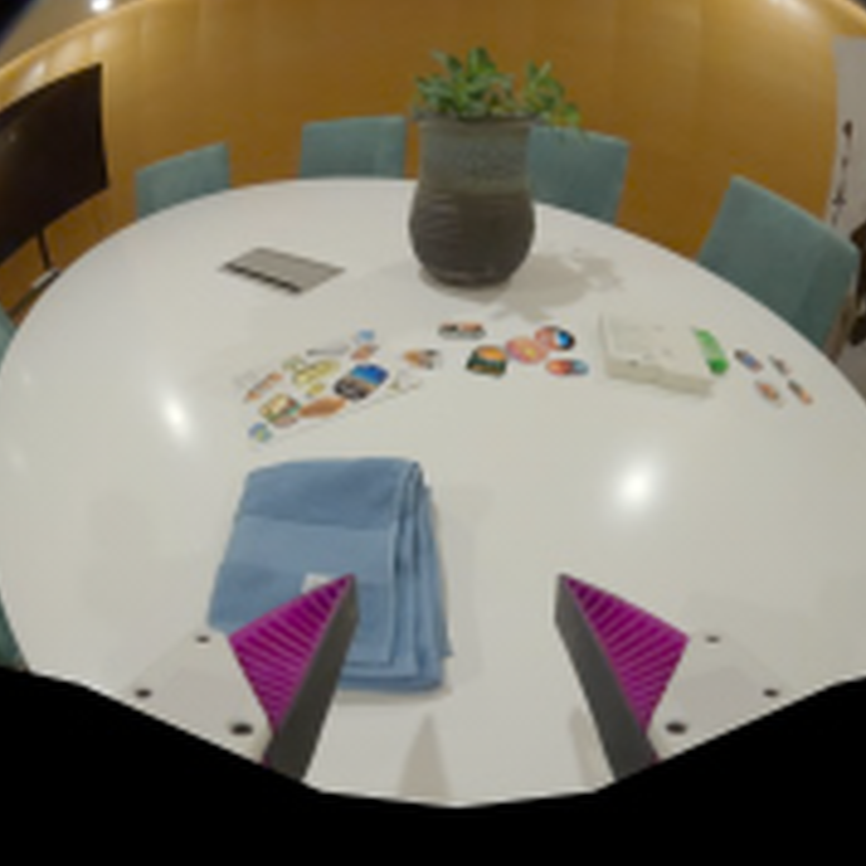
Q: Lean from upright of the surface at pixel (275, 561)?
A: Approximately 81°
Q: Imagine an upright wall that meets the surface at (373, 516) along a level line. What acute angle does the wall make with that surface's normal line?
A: Approximately 45°
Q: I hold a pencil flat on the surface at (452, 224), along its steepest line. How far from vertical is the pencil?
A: Approximately 9°
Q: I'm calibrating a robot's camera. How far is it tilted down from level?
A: Approximately 46°
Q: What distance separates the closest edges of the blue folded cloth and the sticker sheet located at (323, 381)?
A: Approximately 104 millimeters
